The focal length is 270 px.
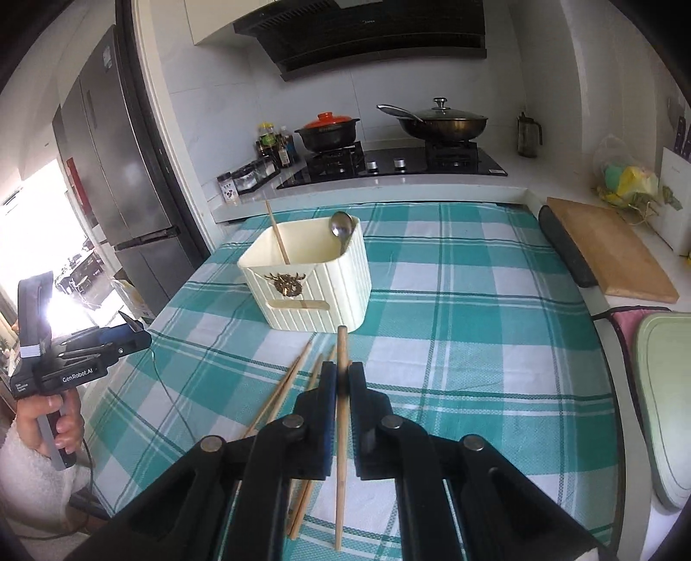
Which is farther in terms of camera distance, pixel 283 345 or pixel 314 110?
pixel 314 110

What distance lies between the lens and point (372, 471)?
0.061 m

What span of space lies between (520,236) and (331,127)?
2.297 feet

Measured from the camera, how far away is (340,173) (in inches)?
32.38

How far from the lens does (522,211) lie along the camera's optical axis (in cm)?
54.4

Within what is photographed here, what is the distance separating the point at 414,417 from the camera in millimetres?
266

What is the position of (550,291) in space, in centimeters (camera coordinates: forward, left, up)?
(34.3, -35.2, 1.3)

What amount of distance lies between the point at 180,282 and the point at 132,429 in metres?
1.001

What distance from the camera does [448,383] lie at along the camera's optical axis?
0.287m

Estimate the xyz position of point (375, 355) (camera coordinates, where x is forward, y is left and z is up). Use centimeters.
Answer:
(34.5, -4.5, -7.6)

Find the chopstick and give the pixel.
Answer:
[341, 431]

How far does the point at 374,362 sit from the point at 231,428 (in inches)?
8.27

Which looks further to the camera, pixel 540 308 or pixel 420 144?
pixel 420 144

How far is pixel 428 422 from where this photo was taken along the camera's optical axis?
259 millimetres

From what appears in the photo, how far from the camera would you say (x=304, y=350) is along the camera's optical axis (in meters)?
0.373

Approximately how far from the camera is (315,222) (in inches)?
16.07

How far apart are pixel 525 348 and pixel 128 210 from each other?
1.488 meters

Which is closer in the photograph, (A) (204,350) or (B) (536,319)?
(B) (536,319)
